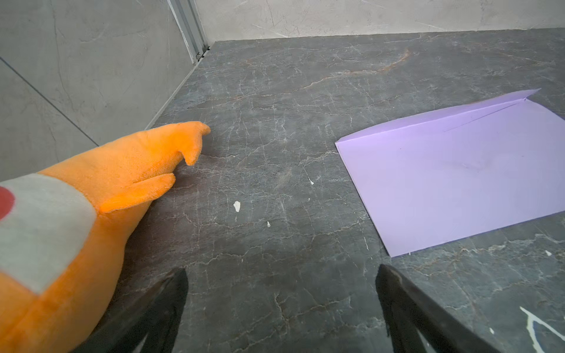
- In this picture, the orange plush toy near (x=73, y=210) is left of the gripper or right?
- left
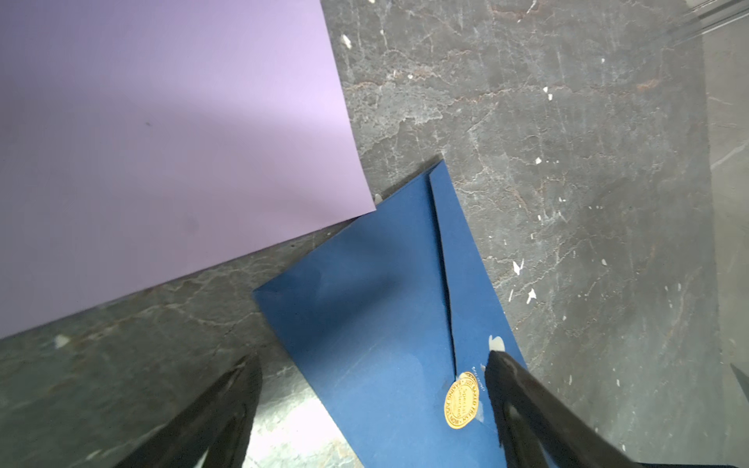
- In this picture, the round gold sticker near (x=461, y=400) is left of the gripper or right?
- right
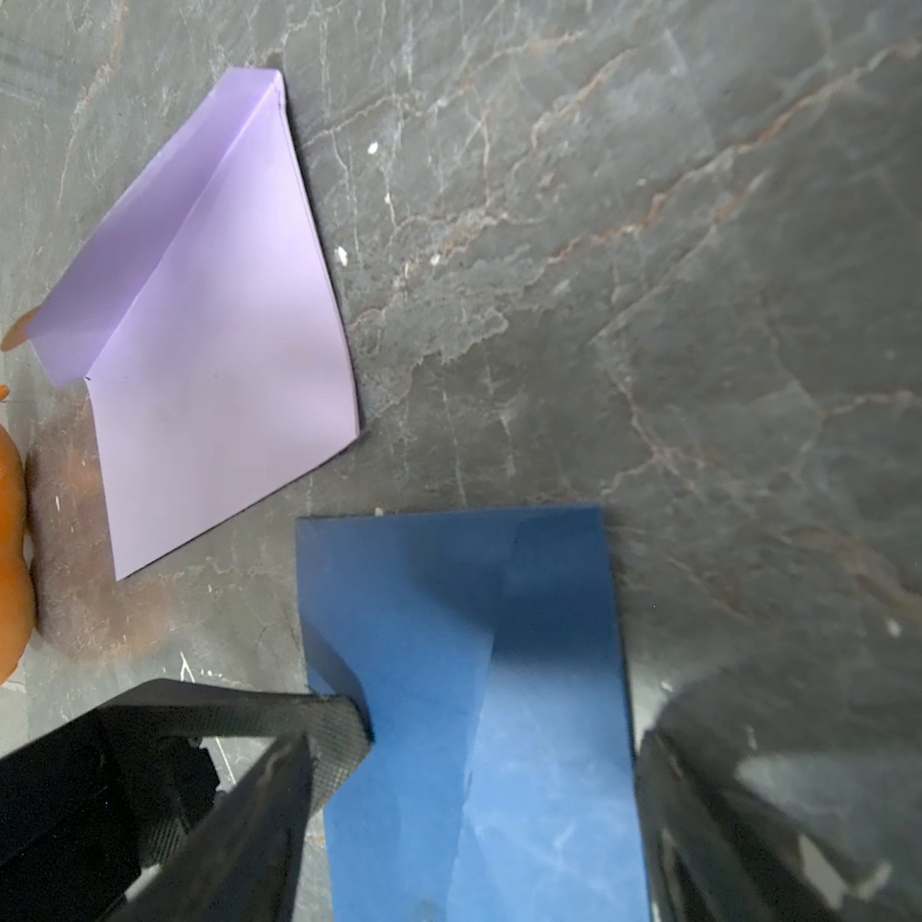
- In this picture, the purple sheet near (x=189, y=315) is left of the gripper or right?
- left
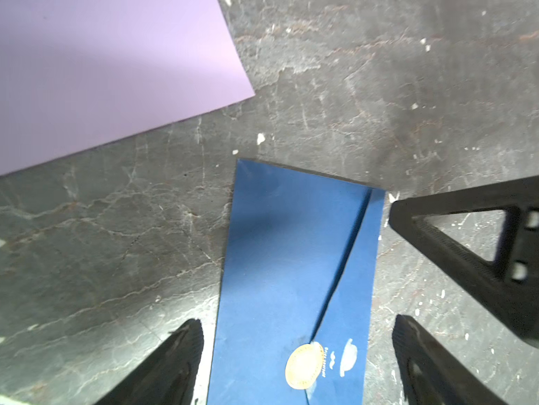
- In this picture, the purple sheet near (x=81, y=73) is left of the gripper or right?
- left
